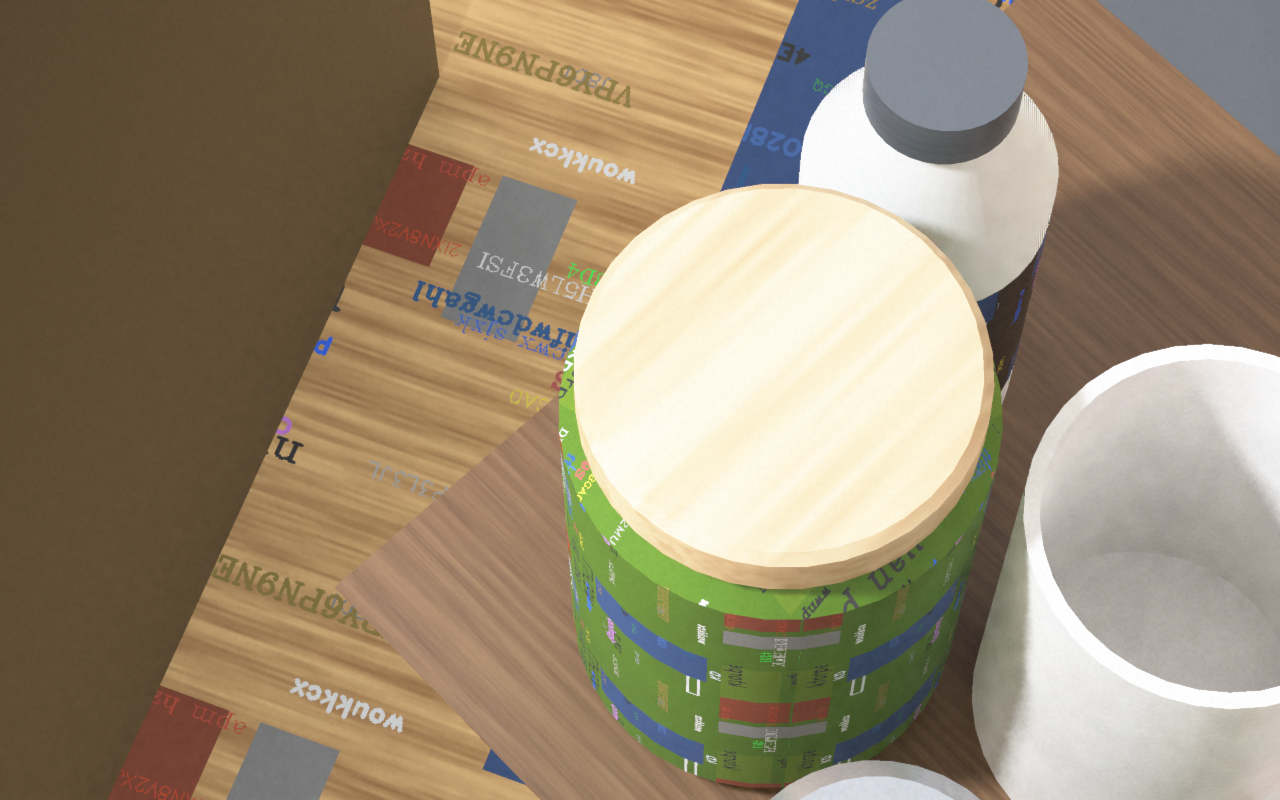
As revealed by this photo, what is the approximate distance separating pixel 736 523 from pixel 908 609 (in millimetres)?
48

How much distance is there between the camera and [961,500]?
1.866ft

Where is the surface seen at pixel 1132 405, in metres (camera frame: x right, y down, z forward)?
(0.095, 0.001, 0.604)

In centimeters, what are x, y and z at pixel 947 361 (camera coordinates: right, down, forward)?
(5.5, -0.7, 56.2)

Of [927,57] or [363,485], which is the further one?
[363,485]

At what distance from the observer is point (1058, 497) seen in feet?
2.060

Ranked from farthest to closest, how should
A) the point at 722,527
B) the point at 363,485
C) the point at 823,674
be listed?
the point at 363,485, the point at 823,674, the point at 722,527

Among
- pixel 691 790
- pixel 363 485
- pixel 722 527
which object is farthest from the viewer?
pixel 363 485

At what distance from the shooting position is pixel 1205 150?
0.726m

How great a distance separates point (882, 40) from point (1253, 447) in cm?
11.4

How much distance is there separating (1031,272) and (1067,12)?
12.8 centimetres

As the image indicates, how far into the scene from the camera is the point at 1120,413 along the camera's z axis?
0.605m

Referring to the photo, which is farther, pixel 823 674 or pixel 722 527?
pixel 823 674

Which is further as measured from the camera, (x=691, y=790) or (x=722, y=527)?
(x=691, y=790)

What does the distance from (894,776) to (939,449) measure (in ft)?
0.202

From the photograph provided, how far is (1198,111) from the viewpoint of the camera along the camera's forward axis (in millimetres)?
730

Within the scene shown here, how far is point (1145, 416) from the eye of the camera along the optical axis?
2.007 ft

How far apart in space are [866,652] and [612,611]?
0.050 m

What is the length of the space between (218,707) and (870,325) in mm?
1013

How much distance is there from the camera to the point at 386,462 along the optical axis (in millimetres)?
1584

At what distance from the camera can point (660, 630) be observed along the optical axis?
58.8cm

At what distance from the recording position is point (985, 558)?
0.686 meters

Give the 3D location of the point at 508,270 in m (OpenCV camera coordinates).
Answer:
(-0.068, -0.067, 1.627)
